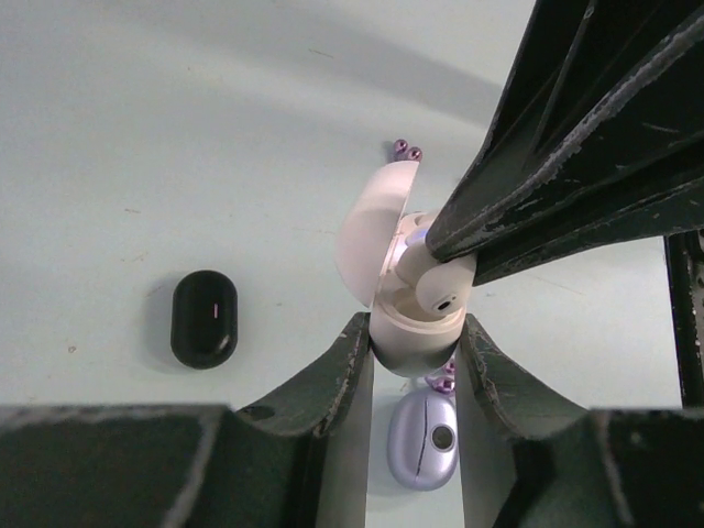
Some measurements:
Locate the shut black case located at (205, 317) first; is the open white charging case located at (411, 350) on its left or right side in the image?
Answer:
right
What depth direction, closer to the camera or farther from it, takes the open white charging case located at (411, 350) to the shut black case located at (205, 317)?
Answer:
farther
